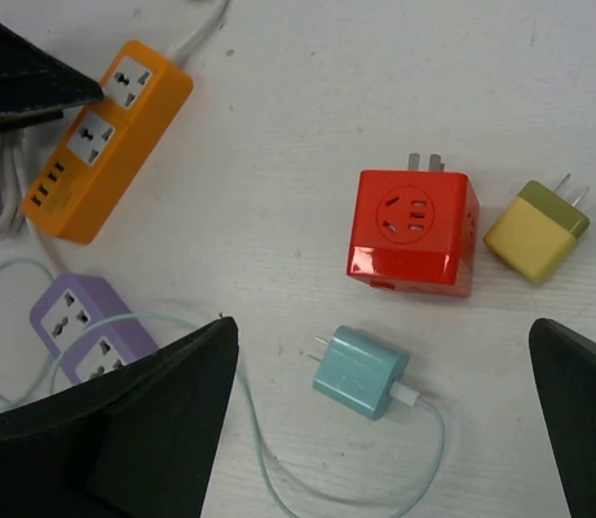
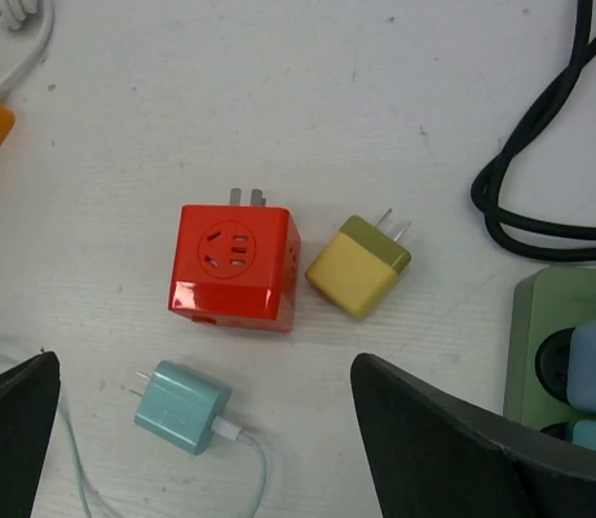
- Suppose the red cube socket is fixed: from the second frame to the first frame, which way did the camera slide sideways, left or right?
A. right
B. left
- B
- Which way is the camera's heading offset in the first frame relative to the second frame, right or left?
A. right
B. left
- B
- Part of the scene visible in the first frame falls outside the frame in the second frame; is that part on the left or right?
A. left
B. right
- A
